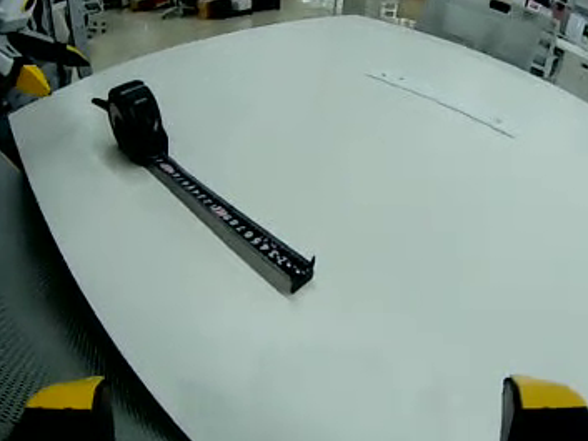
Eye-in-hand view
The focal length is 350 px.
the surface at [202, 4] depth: 159.7 inches.
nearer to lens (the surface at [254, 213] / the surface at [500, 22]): The surface at [254, 213].
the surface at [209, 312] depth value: 9.7 inches.
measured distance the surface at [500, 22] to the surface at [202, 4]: 171.5 inches.
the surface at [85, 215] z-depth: 12.3 inches.
